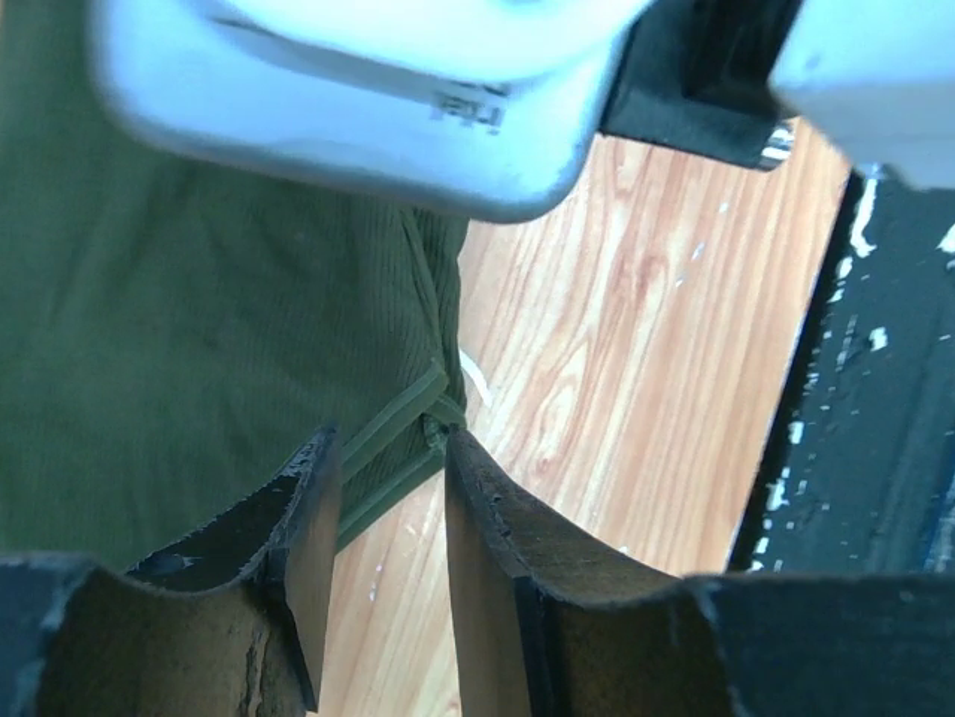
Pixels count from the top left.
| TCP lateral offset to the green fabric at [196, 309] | 6cm to the left |
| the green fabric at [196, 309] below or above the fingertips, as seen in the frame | above |
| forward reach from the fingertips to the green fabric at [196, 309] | 5cm |
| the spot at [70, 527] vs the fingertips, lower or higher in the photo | lower |
